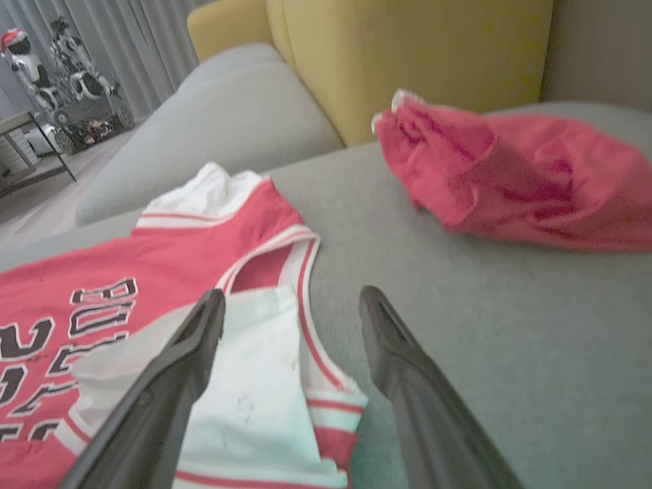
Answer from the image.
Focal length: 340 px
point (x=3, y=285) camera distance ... 0.31 m
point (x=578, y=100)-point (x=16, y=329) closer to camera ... point (x=16, y=329)
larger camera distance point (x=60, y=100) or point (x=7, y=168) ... point (x=60, y=100)
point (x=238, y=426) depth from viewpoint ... 0.14 m
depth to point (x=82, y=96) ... 2.81 m
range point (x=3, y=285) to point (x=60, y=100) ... 3.62 m
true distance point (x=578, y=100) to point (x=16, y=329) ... 0.75 m
